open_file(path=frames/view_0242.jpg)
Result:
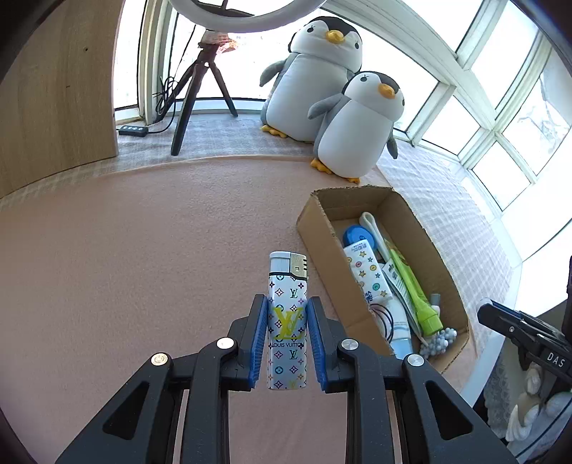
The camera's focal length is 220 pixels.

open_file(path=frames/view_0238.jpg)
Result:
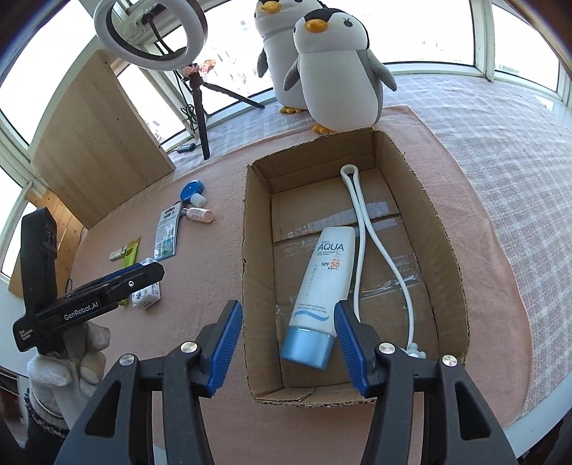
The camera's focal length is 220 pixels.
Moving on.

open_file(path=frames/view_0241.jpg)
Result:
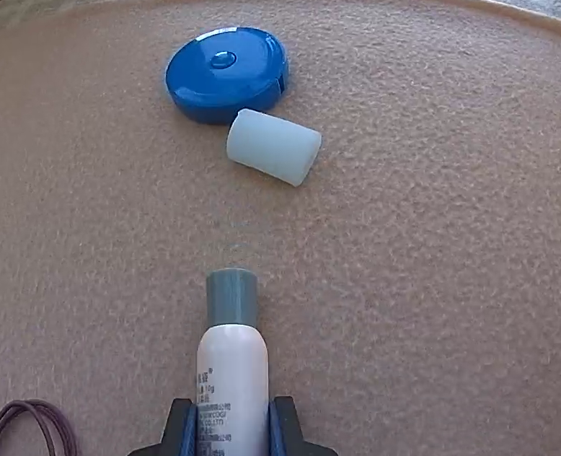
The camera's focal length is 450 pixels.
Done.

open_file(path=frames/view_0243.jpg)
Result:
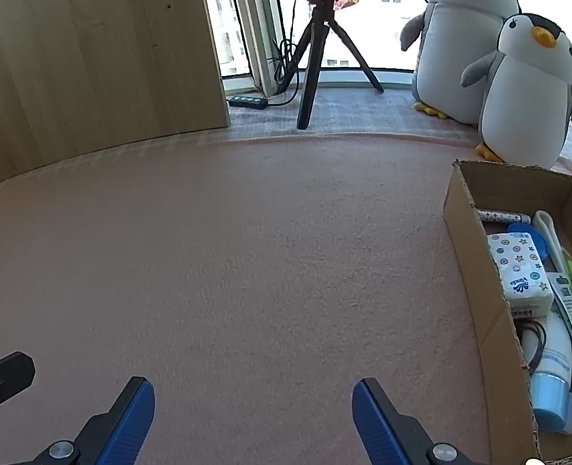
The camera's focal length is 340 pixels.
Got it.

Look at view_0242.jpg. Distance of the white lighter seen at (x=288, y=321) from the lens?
Approximately 114mm.
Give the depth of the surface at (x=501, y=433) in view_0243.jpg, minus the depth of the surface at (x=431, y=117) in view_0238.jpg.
-126mm.
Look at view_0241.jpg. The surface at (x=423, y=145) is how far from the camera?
Approximately 158mm.
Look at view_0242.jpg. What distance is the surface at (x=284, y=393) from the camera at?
Approximately 182mm.
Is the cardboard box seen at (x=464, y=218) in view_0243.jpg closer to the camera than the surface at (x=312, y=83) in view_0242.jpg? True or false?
True.
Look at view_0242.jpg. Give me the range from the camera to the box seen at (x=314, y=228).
Approximately 252mm.
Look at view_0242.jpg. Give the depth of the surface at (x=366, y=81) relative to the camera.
Approximately 254mm.
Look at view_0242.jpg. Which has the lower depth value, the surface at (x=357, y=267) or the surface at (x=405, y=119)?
The surface at (x=357, y=267).
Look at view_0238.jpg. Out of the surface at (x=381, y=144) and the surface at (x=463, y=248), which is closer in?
The surface at (x=463, y=248).
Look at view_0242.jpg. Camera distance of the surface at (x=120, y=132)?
Approximately 301mm.
